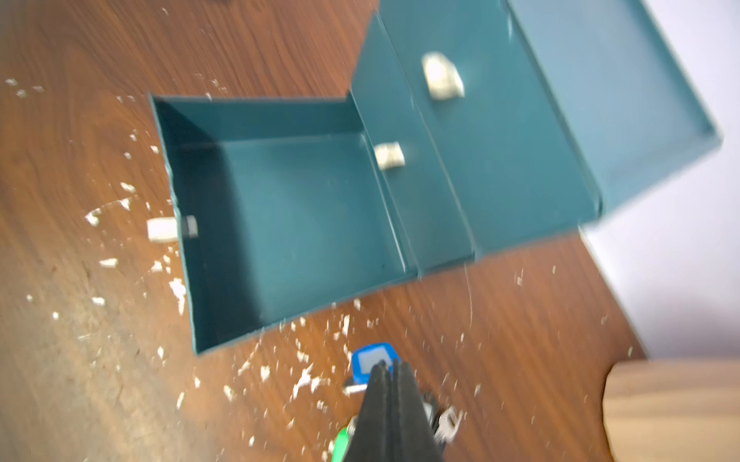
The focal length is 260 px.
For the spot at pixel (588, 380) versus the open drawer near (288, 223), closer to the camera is the open drawer near (288, 223).
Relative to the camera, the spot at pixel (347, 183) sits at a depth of 31.4 cm.
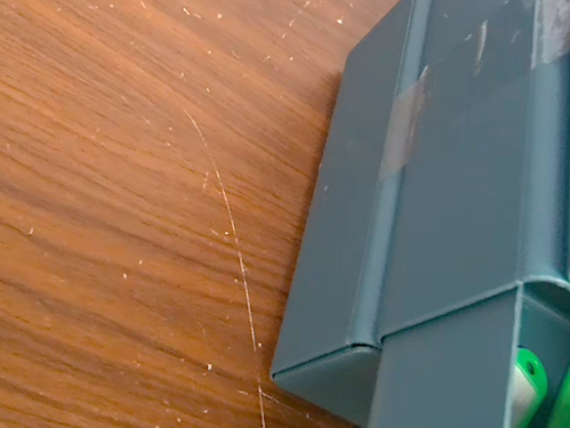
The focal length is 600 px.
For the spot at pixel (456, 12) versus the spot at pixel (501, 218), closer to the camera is the spot at pixel (501, 218).
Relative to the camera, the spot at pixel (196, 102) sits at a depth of 31.8 cm.
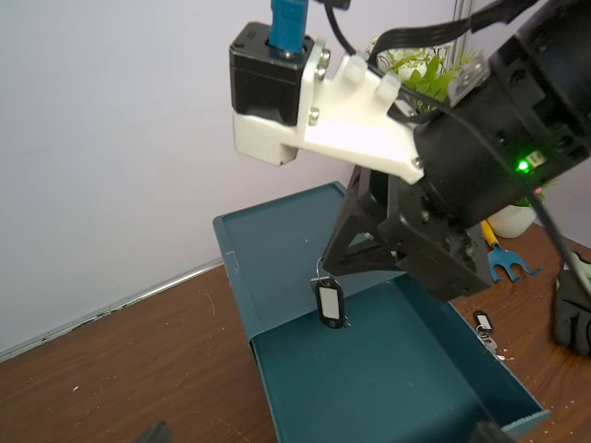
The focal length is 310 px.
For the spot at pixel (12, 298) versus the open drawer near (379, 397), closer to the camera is the open drawer near (379, 397).
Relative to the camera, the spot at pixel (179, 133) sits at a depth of 58.1 cm.
